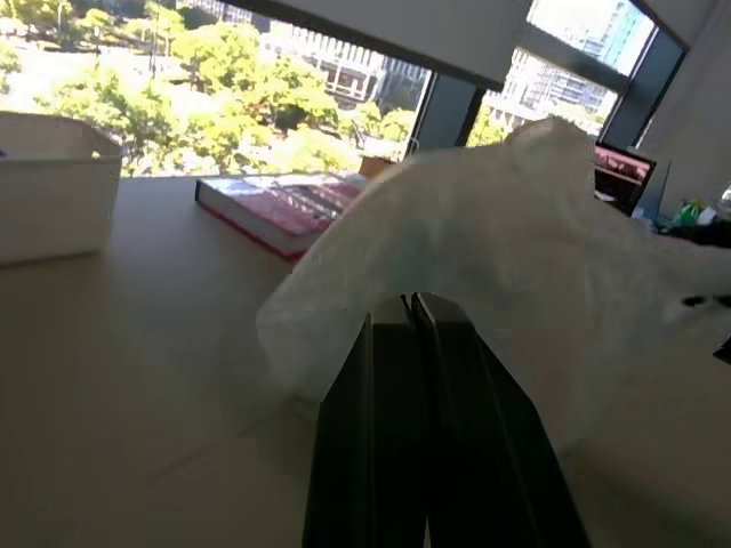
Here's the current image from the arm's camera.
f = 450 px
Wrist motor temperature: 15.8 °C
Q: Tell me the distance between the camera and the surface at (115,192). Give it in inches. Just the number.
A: 13.9
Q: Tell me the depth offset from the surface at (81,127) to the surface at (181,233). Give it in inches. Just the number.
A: 2.5
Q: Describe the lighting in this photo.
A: Bright outside, dim indoors
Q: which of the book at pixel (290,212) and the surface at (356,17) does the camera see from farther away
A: surface at (356,17)
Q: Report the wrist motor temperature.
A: The wrist motor temperature is 15.8 °C.
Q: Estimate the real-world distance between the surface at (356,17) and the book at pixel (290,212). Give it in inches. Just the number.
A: 25.0
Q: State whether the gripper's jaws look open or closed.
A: Closed, or nearly so
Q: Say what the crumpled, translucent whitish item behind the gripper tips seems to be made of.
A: It seems to be made of thin plastic.
